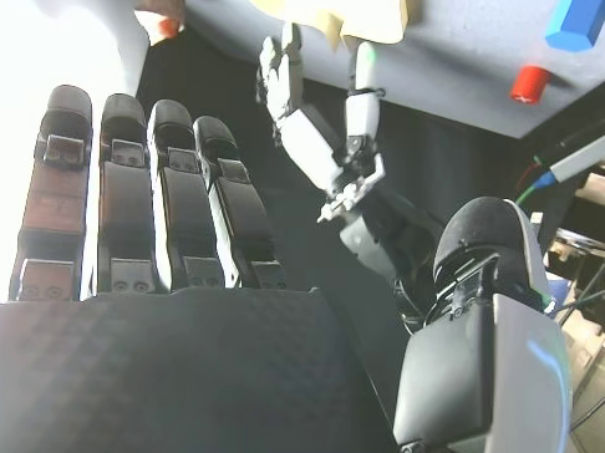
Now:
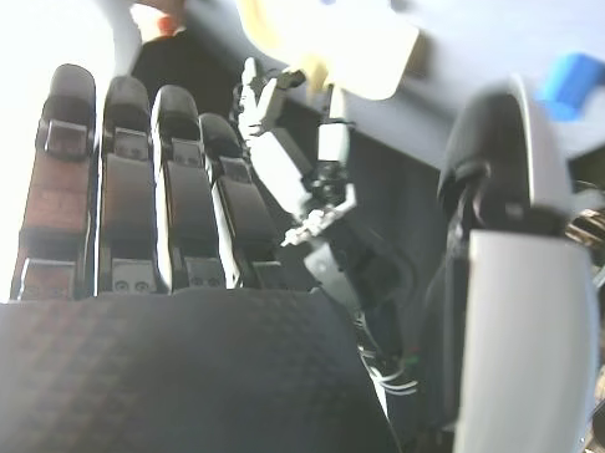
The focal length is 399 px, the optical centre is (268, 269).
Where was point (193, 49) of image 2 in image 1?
[197, 44]
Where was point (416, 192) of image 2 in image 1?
[440, 149]
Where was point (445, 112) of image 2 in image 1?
[456, 63]
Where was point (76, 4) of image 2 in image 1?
[81, 21]
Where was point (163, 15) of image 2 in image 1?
[163, 18]
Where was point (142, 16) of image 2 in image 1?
[146, 21]
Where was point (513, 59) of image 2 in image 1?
out of view
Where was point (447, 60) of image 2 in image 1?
[450, 10]
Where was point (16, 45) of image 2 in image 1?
[34, 71]
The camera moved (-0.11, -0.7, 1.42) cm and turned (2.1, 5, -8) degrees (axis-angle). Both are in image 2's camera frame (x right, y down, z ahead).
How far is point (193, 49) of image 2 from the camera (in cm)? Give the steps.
Match in image 1: (197, 44)
Lens distortion: small
With the camera's turn undone = (197, 44) rotated by (-2.1, -5, 8) degrees = (194, 49)
Parallax in x = 194 - 193 = 1 px, too small to triangulate
Estimated depth ≈ 70.4 cm
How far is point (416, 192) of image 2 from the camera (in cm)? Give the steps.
Match in image 1: (440, 149)
Lens distortion: small
With the camera's turn undone = (440, 149) rotated by (-2.1, -5, 8) degrees = (412, 190)
Parallax in x = 412 - 416 = -4 px, too small to triangulate
Estimated depth ≈ 85.0 cm
